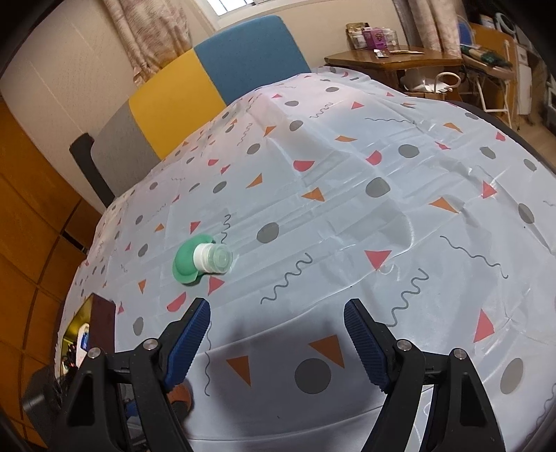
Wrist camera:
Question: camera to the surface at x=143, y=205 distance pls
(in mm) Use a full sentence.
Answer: From the viewpoint of this photo, the surface at x=143, y=205 is 526 mm away.

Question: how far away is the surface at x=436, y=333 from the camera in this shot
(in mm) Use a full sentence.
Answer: The range from the camera to the surface at x=436, y=333 is 123 mm.

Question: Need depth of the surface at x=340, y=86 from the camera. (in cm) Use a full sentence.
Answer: From where the picture was taken, the surface at x=340, y=86 is about 38.3 cm away.

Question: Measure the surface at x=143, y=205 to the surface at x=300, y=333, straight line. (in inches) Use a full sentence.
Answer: The real-world distance between the surface at x=143, y=205 and the surface at x=300, y=333 is approximately 22.3 in.

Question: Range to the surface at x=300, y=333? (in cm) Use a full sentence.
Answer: The surface at x=300, y=333 sits 17.8 cm from the camera.

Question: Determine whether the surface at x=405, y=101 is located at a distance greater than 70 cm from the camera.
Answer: no

